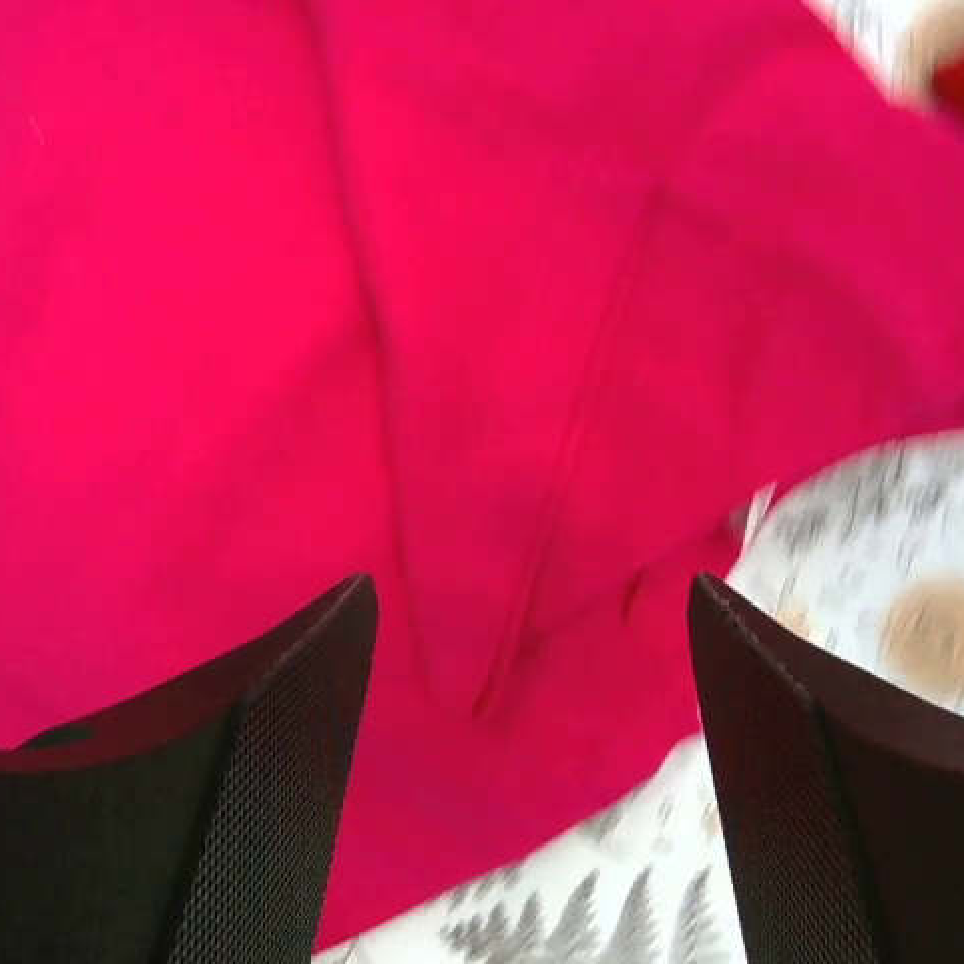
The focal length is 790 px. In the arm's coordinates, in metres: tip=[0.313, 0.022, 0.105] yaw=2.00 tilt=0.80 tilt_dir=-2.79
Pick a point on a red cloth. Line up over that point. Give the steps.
Red cloth: pixel (448, 300)
Spot straight below the gripper: (511, 533)
Offset right in the picture ~ -0.018 m
Offset up in the picture ~ 0.069 m
Picture right, in the arm's axes = (cos(yaw), sin(yaw)) = (cos(2.00), sin(2.00)) = (-0.416, 0.909)
Picture up, in the arm's axes = (-sin(yaw), cos(yaw)) = (-0.909, -0.416)
Move = offset right * picture right + offset up * picture up = -0.018 * (-0.416, 0.909) + 0.069 * (-0.909, -0.416) = (-0.055, -0.045) m
Target = tip + move = (0.313, 0.022) + (-0.055, -0.045) = (0.258, -0.023) m
Distance to move = sqrt((-0.055)**2 + (-0.045)**2) = 0.071 m
Already lined up (within 0.02 m)? 0.071 >= 0.02, so no
